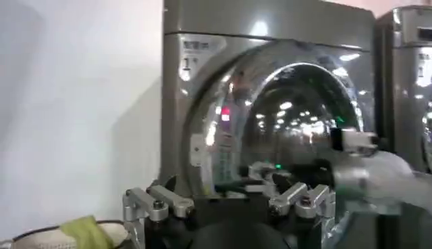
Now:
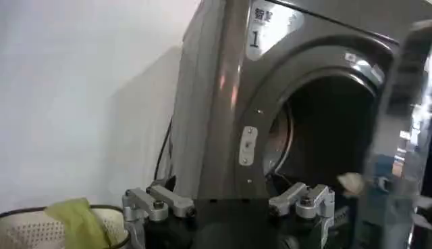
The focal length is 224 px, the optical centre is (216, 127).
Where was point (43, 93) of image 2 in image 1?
[55, 133]
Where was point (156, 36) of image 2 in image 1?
[142, 70]
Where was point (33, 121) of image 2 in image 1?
[49, 158]
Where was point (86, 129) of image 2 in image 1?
[93, 159]
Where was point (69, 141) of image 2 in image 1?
[80, 170]
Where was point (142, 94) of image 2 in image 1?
[137, 121]
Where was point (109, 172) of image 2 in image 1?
[116, 194]
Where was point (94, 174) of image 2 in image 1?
[105, 197]
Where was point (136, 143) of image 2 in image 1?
[137, 164]
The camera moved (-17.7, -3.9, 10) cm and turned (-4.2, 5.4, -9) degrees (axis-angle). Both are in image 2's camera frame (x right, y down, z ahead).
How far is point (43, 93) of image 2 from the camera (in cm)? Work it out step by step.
In image 1: (55, 133)
Lens distortion: small
Without the rotation = (55, 133) rotated by (4.2, -5.4, 9) degrees = (22, 87)
Shift in x = 22 - 43 = -21 px
Pixels from centre = 22 - 216 = -194 px
Depth = (focal length * move right - pixels from centre * move ahead) / shift = (224 * (-17.7) - (-194) * 10) / (-21) = (-3964.8 - (-1940)) / (-21) = -2024.8 / (-21) = 96.4 cm
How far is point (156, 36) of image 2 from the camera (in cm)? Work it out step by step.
In image 1: (142, 70)
Lens distortion: small
Without the rotation = (142, 70) rotated by (4.2, -5.4, 9) degrees = (128, 36)
Shift in x = 128 - 156 = -28 px
Pixels from centre = 128 - 216 = -88 px
Depth = (focal length * move right - pixels from centre * move ahead) / shift = (224 * (-17.7) - (-88) * 10) / (-28) = (-3964.8 - (-880)) / (-28) = -3084.8 / (-28) = 110.2 cm
